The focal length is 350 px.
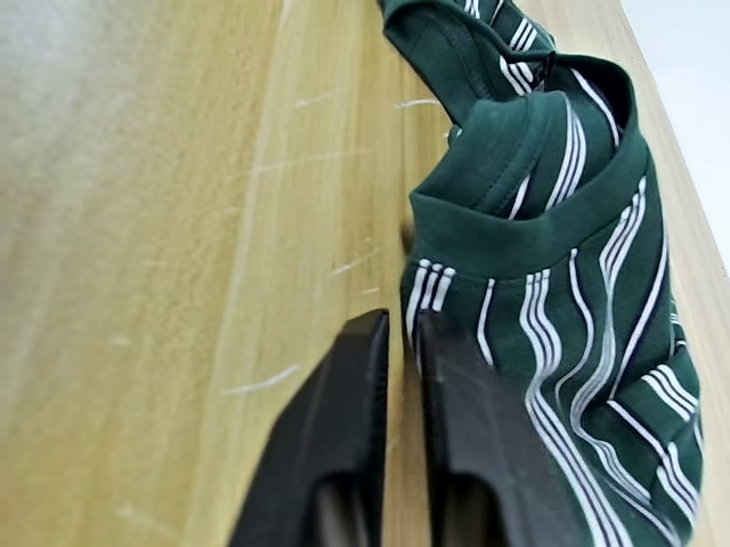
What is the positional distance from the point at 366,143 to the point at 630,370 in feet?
0.473

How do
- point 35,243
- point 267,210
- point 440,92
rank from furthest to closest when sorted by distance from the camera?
point 440,92 > point 267,210 > point 35,243

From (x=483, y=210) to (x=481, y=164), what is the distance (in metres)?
0.016

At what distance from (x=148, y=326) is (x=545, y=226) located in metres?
0.126

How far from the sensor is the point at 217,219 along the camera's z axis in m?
0.101

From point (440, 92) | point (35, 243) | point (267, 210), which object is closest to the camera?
point (35, 243)

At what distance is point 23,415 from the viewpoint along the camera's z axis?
0.225ft

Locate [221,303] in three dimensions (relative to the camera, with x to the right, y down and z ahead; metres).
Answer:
(-0.041, 0.003, 0.095)

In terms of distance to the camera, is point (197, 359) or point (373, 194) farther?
point (373, 194)

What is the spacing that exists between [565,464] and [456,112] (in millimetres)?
163

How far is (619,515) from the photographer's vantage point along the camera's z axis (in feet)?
0.404

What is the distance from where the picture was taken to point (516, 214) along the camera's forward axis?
122 mm

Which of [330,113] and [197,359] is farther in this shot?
[330,113]

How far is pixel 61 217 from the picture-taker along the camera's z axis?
8.0cm

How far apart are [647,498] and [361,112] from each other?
19.5 centimetres

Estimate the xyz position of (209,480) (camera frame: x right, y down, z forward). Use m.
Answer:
(-0.038, 0.044, 0.081)

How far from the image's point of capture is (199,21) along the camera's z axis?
0.372 feet

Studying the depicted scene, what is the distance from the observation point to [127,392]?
0.078 metres

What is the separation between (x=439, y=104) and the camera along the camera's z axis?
17.5 centimetres

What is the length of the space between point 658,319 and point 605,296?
3.2cm

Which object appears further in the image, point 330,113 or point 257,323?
point 330,113

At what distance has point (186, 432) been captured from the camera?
0.082 meters

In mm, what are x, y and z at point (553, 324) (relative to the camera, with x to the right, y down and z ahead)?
(65, 11, 125)
